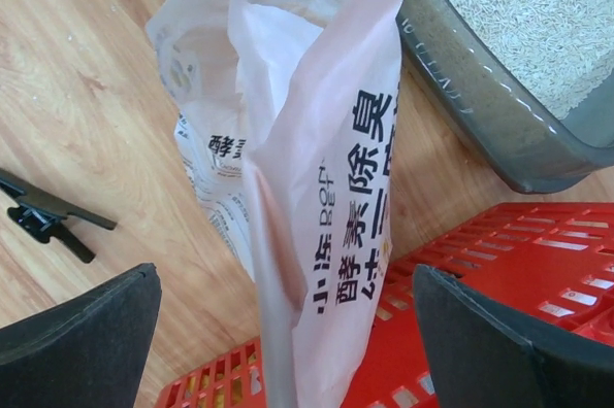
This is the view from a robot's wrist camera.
Query: In the image, does the printed paper litter bag at (279, 55) appear up or down from the red basket at (580, 263)?
Result: up
Query: From the camera's perspective, does the hand sit right or left of the litter box at (543, 151)?
Result: left
Query: Which way should the gripper move sideways to get away from the red basket at (580, 263), left or right?
Result: left
Query: The litter box at (543, 151) is the goal: which vertical direction on screen gets the red basket at (580, 263) there?
Result: up
Query: Could you check if the printed paper litter bag at (279, 55) is to the left or right of the litter box at (543, 151) in this image?
Result: left
Query: Would a 10 centimetres advance along the gripper axis move the fingertips beyond the level of the litter box at (543, 151)? Reply YES or NO.
Result: NO
Query: The litter box at (543, 151) is fixed. To meet it, should the printed paper litter bag at (279, 55) go farther from the camera or closer to the camera? Reply with one of those two words.
Result: farther
